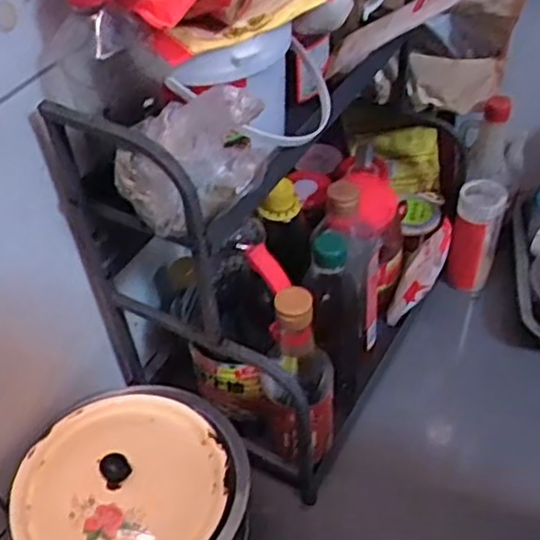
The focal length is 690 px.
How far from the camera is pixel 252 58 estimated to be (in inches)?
20.12

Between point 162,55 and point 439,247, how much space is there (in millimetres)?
408

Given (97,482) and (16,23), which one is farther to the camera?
(97,482)

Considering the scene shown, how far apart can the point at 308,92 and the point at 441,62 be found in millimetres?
189

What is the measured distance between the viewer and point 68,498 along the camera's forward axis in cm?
58.1

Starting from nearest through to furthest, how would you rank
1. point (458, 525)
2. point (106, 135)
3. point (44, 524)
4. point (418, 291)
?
point (106, 135)
point (44, 524)
point (458, 525)
point (418, 291)

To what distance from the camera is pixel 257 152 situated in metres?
0.54

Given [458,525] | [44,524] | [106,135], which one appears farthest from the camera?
[458,525]

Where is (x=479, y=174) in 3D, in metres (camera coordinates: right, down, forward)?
(0.251, -0.115, 0.837)

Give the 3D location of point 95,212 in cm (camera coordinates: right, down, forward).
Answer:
(-14.5, -4.8, 57.5)

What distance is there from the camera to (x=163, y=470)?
0.60 meters

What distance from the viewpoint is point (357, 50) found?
0.63 meters

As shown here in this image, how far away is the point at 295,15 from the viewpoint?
0.52 m

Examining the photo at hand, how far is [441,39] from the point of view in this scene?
75.0 centimetres

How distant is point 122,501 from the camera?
0.57 m

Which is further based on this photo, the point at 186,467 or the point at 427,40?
the point at 427,40

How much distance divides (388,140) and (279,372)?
404mm

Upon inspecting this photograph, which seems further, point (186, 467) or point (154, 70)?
point (186, 467)

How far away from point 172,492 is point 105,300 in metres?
0.18

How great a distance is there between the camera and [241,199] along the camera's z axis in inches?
20.36

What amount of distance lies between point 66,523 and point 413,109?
0.56 metres

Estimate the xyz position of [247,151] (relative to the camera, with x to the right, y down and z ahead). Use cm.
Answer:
(-1.7, -9.1, 53.3)

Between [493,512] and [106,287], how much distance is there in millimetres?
454
